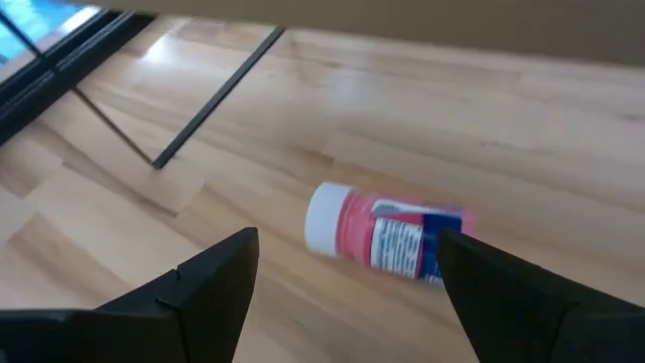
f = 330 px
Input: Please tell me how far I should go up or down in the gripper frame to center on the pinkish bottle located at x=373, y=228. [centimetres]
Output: Down: 2.0 centimetres.
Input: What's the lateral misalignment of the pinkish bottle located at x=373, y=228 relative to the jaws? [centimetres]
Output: Right: 1.5 centimetres.
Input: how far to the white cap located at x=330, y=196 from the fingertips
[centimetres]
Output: Roughly 6.8 centimetres.
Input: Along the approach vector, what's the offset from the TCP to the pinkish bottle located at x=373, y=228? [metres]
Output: Roughly 0.045 metres.
